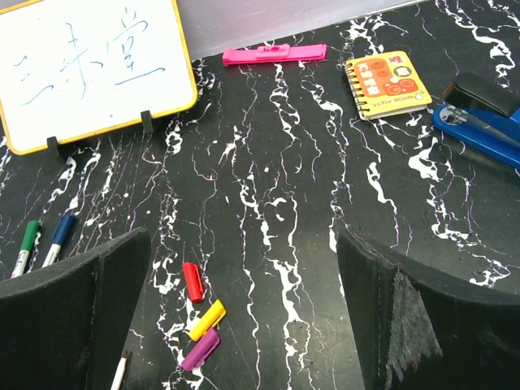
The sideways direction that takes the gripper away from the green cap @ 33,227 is right.
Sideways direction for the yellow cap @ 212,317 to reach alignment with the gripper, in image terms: right.
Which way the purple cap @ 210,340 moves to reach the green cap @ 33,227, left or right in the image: left.
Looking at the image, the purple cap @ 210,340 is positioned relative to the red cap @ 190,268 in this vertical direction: down.
